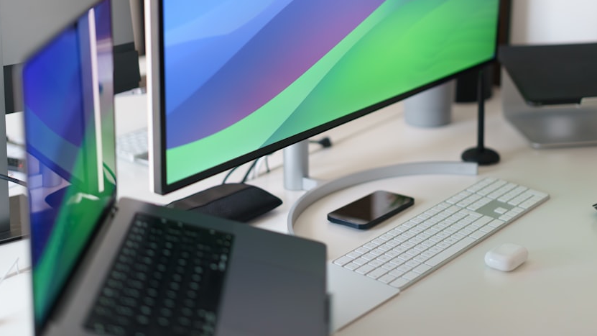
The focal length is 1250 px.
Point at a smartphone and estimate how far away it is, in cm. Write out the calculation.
Pixel: (371, 209)
Edges: (328, 220), (413, 198)
Span in the image = √((413 − 328)² + (220 − 198)²) = 88 px
Physical span ≈ 13.0 cm
Depth = focal length × physical span / span in the image = 1250 × 13.0 / 88 = 184.7 cm
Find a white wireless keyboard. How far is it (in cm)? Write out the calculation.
Pixel: (440, 232)
Edges: (345, 268), (544, 193)
Span in the image = √((544 − 345)² + (268 − 193)²) = 213 px
Physical span ≈ 30.4 cm
Depth = focal length × physical span / span in the image = 1250 × 30.4 / 213 = 178.4 cm
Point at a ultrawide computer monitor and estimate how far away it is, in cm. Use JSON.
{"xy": [312, 5], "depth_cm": 172.6}
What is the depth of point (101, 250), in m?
1.474
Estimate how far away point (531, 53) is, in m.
2.236
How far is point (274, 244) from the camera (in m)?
1.535
